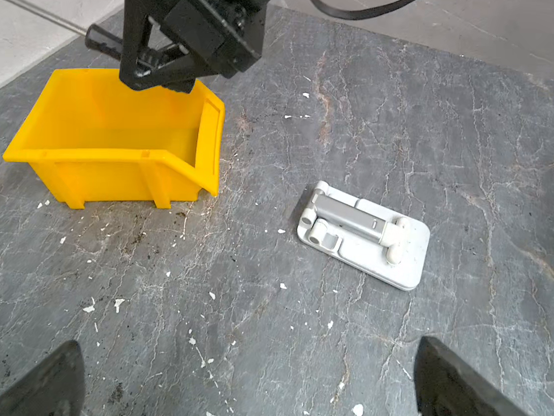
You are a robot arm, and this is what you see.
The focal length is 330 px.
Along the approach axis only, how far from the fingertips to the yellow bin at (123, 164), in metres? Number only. 0.205
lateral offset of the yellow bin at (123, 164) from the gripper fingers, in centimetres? left 10.8
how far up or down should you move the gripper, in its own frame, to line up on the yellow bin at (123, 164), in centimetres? down 3.7
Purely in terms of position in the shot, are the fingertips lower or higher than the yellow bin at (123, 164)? lower
